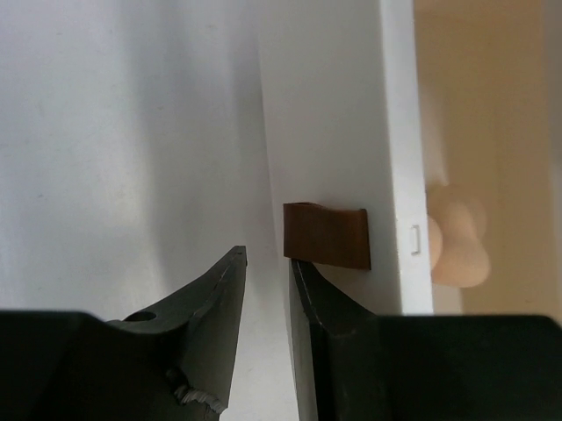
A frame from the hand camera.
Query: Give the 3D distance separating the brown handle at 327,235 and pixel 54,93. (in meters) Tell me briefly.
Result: Around 0.238m, point to point.
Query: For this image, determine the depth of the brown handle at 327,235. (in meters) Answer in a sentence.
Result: It's about 0.117m away.
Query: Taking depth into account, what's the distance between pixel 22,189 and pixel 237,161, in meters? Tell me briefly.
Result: Somewhere around 0.164m.
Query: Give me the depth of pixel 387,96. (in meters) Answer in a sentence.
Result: I'd say 0.097m.
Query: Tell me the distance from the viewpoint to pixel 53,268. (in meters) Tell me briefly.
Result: 0.243m.
